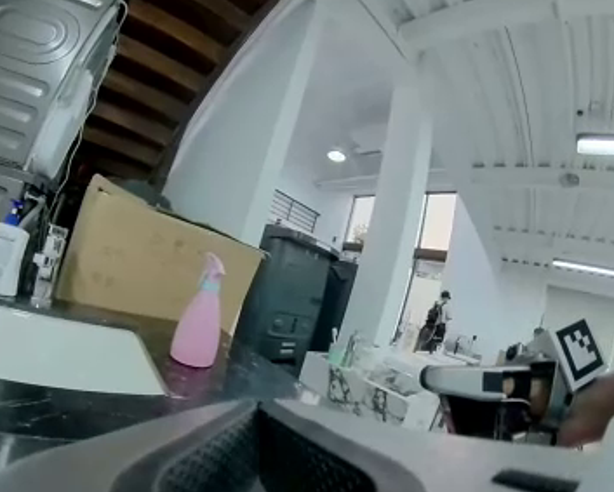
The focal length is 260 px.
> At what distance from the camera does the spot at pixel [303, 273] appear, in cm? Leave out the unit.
144.0
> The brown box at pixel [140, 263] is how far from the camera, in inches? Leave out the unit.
22.9
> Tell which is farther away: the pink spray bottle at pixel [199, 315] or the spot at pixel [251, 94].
spot at pixel [251, 94]
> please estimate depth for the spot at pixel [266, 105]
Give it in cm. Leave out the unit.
126.9
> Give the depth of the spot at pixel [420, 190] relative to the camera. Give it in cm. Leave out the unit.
167.4
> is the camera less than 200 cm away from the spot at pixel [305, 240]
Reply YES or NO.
YES.
